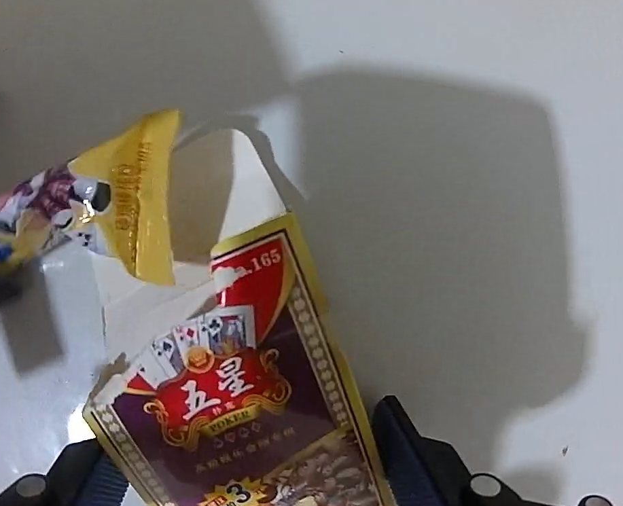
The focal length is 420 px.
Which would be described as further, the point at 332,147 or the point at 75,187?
the point at 332,147

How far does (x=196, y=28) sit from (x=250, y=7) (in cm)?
2.1

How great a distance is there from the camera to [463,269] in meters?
0.14

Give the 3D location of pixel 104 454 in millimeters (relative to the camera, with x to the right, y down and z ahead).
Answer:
(-50, 48, 84)

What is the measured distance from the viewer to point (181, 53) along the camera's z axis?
0.13 m

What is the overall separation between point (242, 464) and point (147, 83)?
124 millimetres

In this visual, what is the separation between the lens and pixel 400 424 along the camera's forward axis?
0.10 m

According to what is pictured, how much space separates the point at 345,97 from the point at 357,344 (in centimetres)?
8.2

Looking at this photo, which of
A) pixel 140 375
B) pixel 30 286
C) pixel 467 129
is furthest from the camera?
pixel 467 129

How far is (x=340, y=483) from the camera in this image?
0.10 m

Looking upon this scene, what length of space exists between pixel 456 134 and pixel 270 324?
0.10 m

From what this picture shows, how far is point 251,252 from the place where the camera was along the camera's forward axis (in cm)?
9.1

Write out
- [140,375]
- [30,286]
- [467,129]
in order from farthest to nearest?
1. [467,129]
2. [30,286]
3. [140,375]

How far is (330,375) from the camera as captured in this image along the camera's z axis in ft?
0.32

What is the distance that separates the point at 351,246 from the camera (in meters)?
0.13

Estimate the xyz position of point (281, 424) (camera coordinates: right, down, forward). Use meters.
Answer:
(-0.007, 0.041, 0.095)

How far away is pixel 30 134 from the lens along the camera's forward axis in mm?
121

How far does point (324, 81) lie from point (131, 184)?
7.6cm

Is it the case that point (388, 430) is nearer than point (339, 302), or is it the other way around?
point (388, 430)

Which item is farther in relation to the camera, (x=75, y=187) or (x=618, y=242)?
(x=618, y=242)

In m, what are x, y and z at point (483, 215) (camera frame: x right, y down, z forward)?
(0.061, -0.014, 0.139)

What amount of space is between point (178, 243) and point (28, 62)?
10.5 centimetres

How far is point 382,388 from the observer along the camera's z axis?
12.9 cm
